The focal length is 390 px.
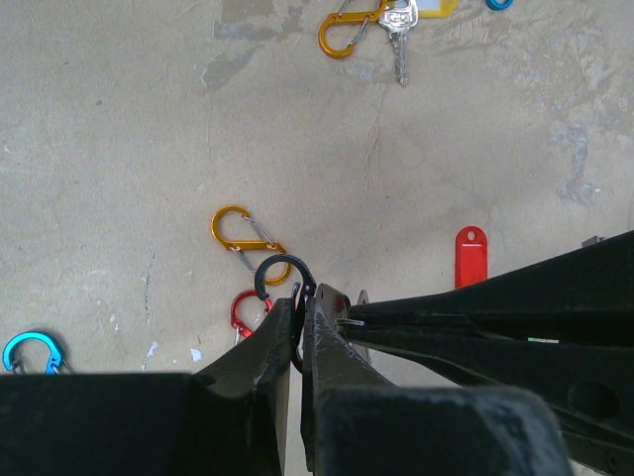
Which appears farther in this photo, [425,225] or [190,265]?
[425,225]

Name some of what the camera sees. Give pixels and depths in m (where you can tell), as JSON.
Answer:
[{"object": "red clip", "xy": [243, 309], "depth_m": 0.209}, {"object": "black clip", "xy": [280, 270]}, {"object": "table", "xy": [119, 128], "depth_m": 0.192}, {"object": "red tag", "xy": [471, 256], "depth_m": 0.243}, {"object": "blue clip", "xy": [28, 352], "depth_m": 0.183}, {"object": "orange clip", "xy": [342, 32], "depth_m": 0.221}]

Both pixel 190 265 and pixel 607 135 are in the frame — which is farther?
pixel 607 135

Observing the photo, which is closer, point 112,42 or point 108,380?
point 108,380

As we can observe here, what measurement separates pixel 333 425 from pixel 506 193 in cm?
25.6

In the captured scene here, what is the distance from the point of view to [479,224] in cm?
24.6

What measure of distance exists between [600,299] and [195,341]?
0.18 m

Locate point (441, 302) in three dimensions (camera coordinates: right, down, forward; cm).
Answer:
(3.6, 1.9, 11.6)

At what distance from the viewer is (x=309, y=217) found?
0.715 feet

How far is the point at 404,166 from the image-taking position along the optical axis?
0.23m

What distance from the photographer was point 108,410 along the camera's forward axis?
31 millimetres

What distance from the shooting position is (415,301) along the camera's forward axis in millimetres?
122

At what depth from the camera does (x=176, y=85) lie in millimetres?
199

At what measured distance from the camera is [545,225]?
26.0 centimetres

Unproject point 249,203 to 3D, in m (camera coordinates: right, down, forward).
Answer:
(-0.040, -0.020, 0.209)

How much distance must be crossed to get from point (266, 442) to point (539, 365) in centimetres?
6.9

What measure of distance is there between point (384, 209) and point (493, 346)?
0.448ft

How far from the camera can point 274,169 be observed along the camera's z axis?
0.21m
